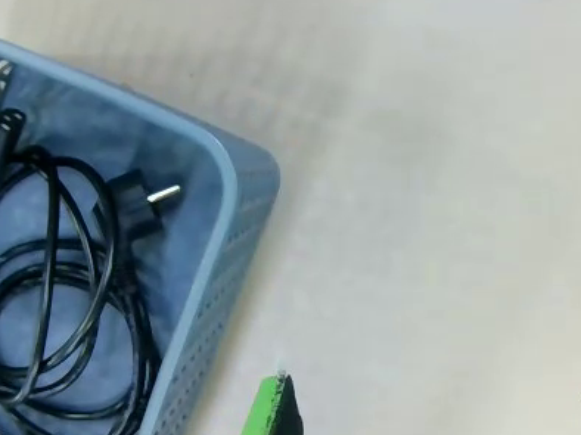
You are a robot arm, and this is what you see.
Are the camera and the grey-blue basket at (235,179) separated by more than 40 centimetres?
no
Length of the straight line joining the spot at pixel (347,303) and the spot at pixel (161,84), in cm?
17.0 centimetres
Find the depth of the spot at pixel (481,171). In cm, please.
28.1 centimetres
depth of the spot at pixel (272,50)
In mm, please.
294 millimetres
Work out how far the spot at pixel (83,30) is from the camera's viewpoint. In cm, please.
31.4 centimetres
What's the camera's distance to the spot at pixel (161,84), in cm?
30.9 centimetres
